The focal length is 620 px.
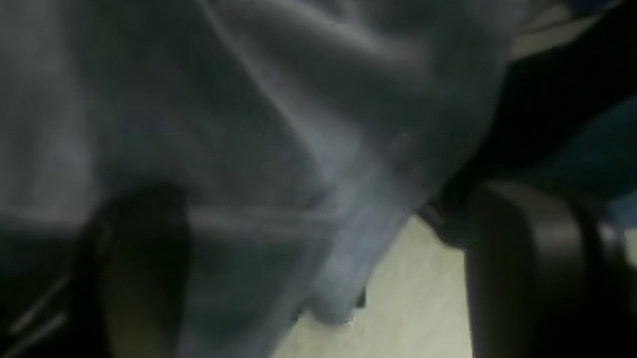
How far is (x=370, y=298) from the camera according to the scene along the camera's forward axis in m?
1.060

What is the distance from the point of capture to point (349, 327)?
1.030m

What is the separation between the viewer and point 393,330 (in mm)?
1071

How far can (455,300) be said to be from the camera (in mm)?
1157

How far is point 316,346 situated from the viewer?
3.253 ft

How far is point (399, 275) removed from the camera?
1107mm

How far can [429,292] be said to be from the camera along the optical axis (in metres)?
1.130
